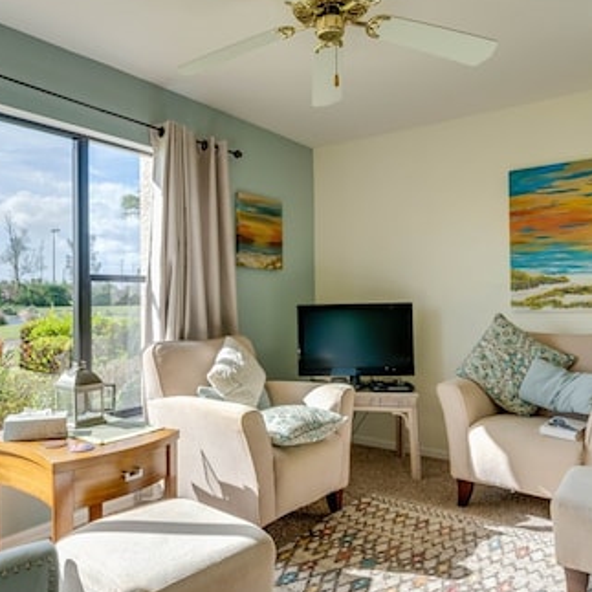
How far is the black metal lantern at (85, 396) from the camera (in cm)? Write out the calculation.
Opposite edges: (74, 361), (74, 431)
Real size: about 29.9 cm
Size in pixels = 431 - 361 = 70 px
Focal length: about 550 px
Distance from the camera = focal length * real size / size in pixels = 550 * 29.9 / 70 = 234.9 cm
